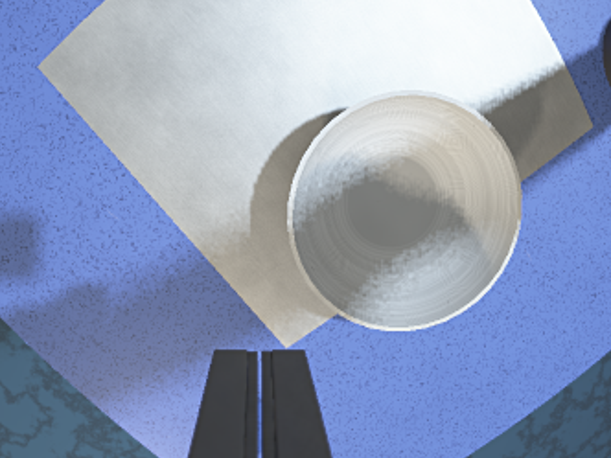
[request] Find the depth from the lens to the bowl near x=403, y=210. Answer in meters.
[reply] 0.328 meters
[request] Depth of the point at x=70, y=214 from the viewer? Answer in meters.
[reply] 0.307 meters
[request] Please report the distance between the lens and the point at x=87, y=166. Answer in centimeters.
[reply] 30.0 centimeters
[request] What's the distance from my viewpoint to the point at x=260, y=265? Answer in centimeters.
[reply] 33.3 centimeters
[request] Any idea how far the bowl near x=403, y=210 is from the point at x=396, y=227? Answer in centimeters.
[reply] 1.3 centimeters
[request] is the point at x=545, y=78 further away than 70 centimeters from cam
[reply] no
